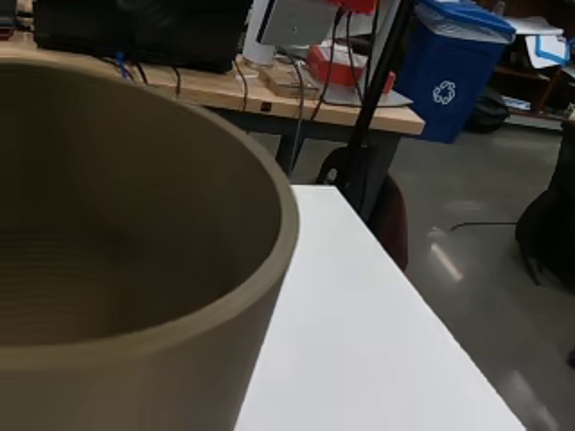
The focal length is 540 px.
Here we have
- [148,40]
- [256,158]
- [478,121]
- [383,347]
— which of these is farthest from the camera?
[478,121]

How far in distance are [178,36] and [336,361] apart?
72.3 cm

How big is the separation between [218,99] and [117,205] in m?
0.786

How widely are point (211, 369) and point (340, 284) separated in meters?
0.494

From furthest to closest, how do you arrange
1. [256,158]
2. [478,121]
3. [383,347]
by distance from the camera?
[478,121] → [383,347] → [256,158]

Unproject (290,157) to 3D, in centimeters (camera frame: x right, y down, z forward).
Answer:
(0.0, -19.0, 177.1)

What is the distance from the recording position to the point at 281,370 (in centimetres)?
51.3

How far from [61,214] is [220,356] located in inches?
6.11

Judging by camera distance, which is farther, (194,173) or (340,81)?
(340,81)

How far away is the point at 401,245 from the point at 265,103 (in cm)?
57.3

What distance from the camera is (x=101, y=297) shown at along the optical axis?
28.3 centimetres

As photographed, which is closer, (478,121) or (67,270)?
(67,270)

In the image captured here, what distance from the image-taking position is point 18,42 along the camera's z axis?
3.144ft

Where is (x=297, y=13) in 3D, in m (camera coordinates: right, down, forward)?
(0.013, -0.372, 1.008)

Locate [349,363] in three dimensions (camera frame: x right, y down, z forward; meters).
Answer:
(0.059, 0.147, 0.541)

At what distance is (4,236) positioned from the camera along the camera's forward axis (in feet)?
0.880

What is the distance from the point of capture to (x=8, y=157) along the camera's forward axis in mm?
251

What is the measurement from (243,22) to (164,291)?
87.3 centimetres

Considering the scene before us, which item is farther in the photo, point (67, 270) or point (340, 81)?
point (340, 81)

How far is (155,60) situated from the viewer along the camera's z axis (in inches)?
40.80

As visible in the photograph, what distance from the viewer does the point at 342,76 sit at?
1.233 metres

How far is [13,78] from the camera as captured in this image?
0.232 meters

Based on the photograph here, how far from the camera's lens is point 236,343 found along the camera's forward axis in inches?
6.30
